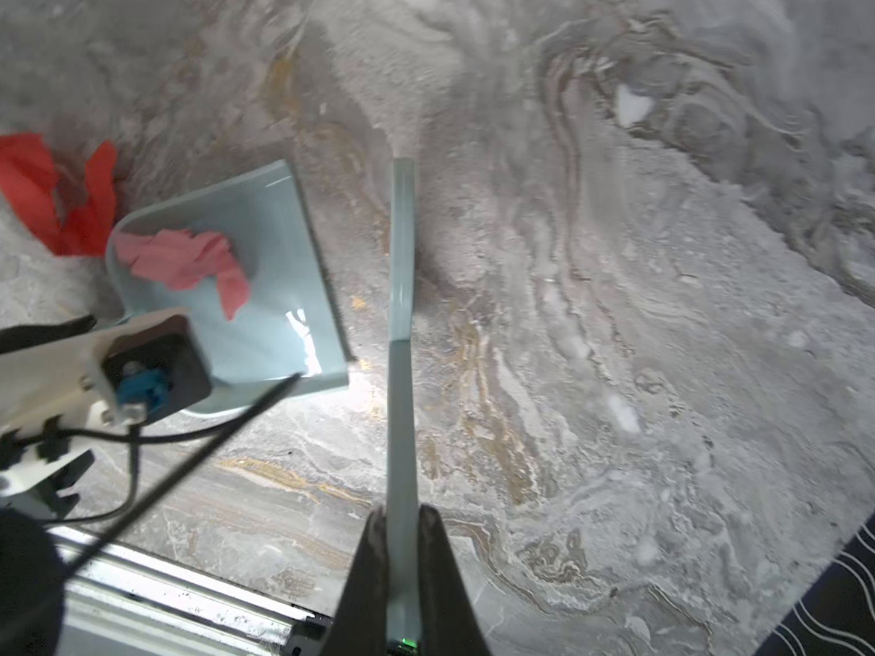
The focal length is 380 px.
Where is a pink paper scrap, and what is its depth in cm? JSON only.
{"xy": [181, 260], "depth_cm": 22.6}
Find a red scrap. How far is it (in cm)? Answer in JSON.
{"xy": [45, 195], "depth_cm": 20.5}
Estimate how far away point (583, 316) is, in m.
0.243
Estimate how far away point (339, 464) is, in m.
0.274
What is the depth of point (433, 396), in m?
0.260
